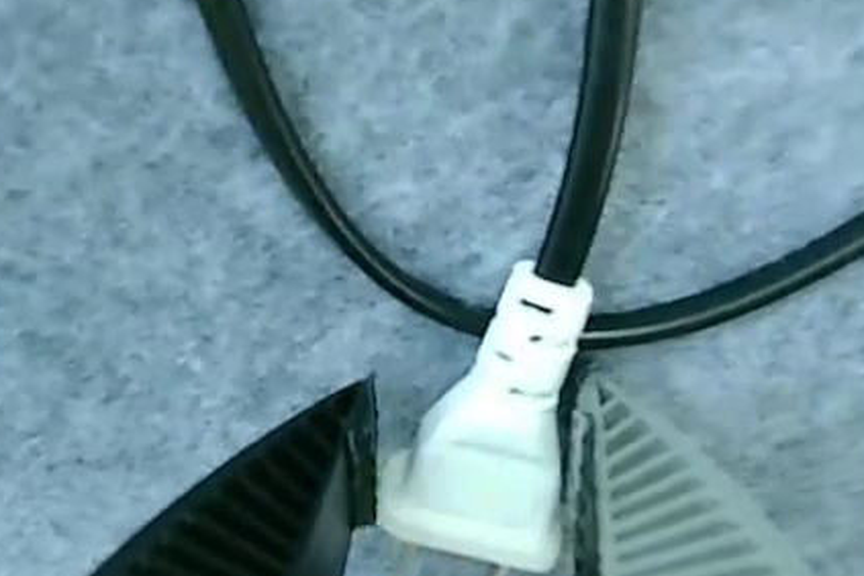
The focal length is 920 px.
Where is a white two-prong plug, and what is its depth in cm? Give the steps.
Location: (476, 489)
Edge pixels: (464, 555), (496, 306)
Span in pixels = √((496 - 464)² + (555 - 306)²) = 251 px
Physical span ≈ 3.3 cm
Depth = focal length × physical span / span in pixels = 920 × 3.3 / 251 = 12.1 cm
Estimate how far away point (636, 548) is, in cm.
9.2
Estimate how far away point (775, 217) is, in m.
0.111
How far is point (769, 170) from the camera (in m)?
0.108
